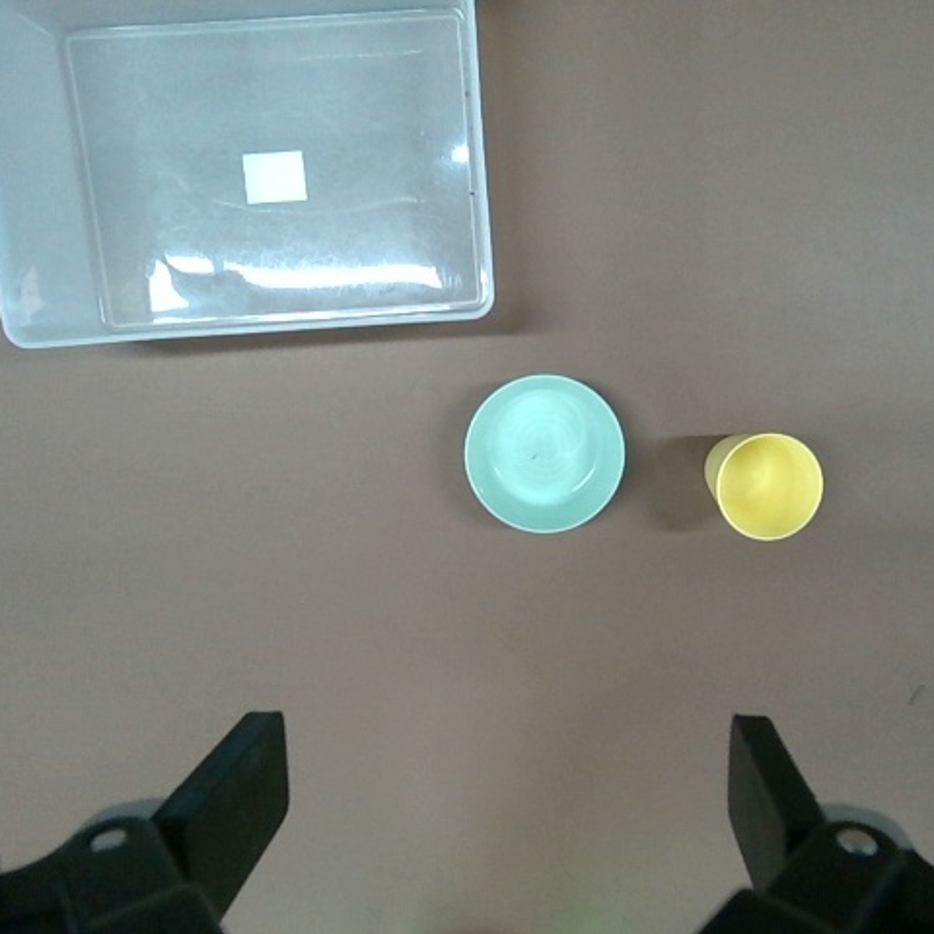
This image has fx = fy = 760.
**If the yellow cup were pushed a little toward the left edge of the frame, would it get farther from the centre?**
No

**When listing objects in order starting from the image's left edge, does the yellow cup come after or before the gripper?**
After

